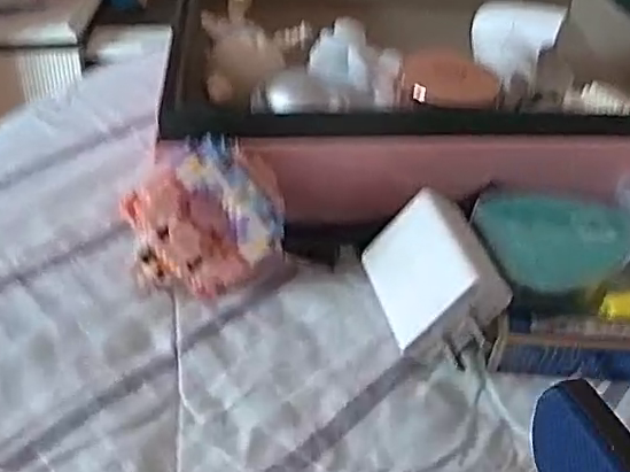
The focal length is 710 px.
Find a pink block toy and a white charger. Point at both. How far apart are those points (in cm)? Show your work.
Pink block toy: pixel (204, 217), depth ≈ 25.4 cm
White charger: pixel (434, 267), depth ≈ 23.5 cm
Offset in the image plane ≈ 8.1 cm
Depth offset = 25.4 - 23.5 = 1.9 cm
Straight-line distance = sqrt(offset in the image plane^2 + depth offset^2) = sqrt(8.1^2 + 1.9^2) = 8.3 cm
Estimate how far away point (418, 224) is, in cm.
24.9
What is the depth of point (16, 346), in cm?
24.0
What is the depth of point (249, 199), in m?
0.25
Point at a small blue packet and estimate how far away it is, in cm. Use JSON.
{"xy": [577, 350], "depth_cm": 22.0}
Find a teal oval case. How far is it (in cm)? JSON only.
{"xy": [555, 236], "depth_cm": 24.7}
